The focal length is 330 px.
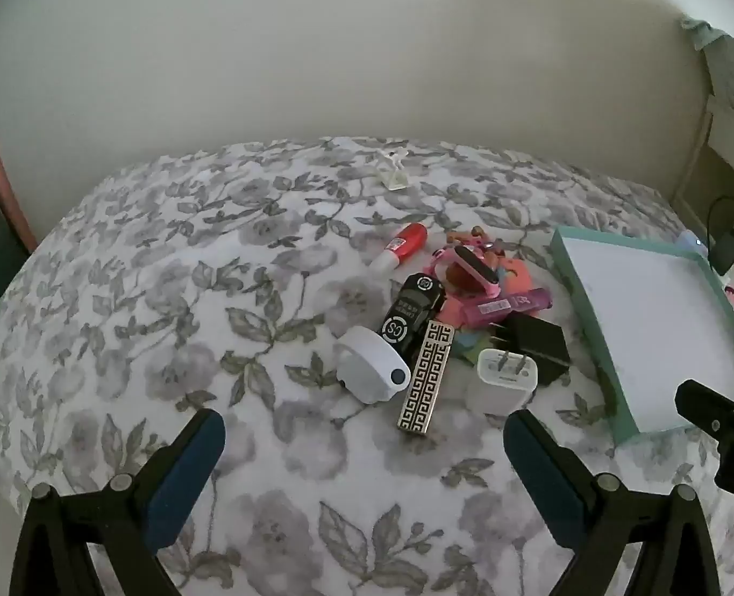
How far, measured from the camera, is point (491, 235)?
34.9 cm

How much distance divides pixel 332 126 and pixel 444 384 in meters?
0.527

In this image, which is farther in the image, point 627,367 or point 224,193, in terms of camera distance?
point 224,193

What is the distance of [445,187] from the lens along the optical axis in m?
0.418

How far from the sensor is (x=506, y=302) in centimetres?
24.4

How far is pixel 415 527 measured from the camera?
16.7 cm

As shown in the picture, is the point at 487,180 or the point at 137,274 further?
the point at 487,180

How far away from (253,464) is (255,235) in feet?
0.833

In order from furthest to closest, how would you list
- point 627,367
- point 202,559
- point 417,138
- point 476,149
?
point 417,138, point 476,149, point 627,367, point 202,559

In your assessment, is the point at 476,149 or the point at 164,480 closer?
the point at 164,480

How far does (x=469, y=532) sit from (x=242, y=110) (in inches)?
28.43

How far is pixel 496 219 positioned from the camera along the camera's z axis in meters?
0.367

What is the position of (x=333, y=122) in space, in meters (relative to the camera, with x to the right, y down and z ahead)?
(-0.062, -0.333, 0.559)

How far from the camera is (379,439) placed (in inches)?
8.23

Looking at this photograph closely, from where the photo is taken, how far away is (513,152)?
0.511 m

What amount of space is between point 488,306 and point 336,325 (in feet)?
0.408

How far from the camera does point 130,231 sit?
1.320 feet

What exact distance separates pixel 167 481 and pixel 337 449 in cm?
15.5

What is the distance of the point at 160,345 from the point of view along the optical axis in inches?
10.33

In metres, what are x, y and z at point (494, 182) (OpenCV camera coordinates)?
(0.182, -0.166, 0.428)

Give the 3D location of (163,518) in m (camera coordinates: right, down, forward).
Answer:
(-0.051, 0.054, 0.057)

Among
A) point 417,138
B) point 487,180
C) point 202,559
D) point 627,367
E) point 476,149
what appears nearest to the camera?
point 202,559

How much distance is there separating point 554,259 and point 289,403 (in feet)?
0.994
